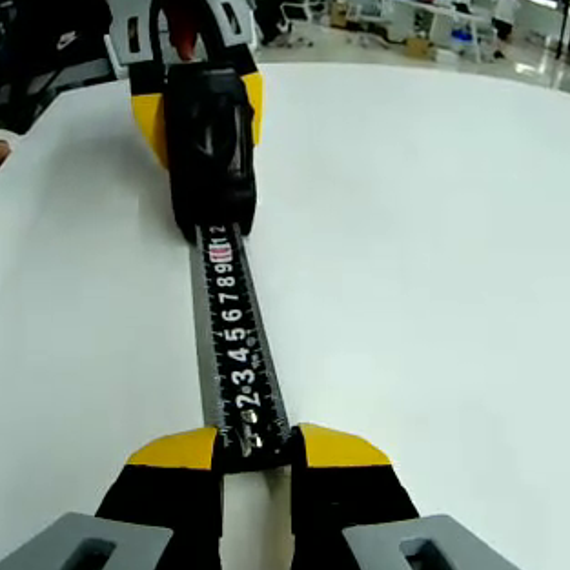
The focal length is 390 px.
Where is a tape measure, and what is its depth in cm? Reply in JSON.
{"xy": [241, 386], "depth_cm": 12.9}
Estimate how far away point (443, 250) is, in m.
0.202
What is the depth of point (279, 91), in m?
0.436
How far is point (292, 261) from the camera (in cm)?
19.9
